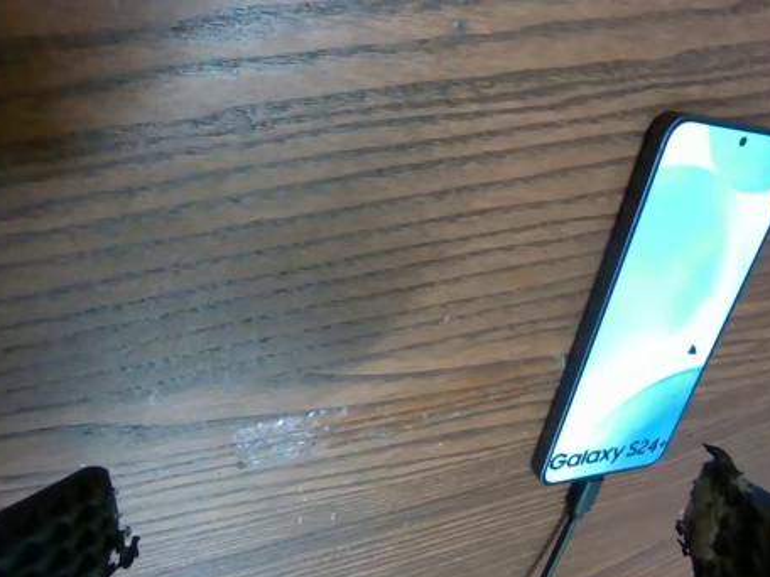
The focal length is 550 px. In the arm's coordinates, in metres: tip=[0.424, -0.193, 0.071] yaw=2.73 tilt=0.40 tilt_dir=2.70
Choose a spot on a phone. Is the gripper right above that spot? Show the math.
Phone: pixel (681, 294)
Spot straight below the gripper: (278, 311)
Gap right in the image ≈ 0.157 m
Gap up in the image ≈ -0.019 m (as if seen from straight overhead; perspective puts the point's pixel above the landing spot)
Image right, in the arm's axes = (cos(yaw), sin(yaw)) = (cos(2.73), sin(2.73)) = (-0.916, 0.400)
Image up, in the arm's axes = (-sin(yaw), cos(yaw)) = (-0.400, -0.916)
Move = gap right × image right + gap up × image up = 0.157 × (-0.916, 0.400) + (-0.019) × (-0.400, -0.916) = (-0.136, 0.080) m
Goal = tip + move = (0.424, -0.193) + (-0.136, 0.080) = (0.288, -0.113) m
Distance to move = √((-0.136)² + 0.080²) = 0.158 m
Lined up (within 0.02 m)? 0.158 ≥ 0.02, so no
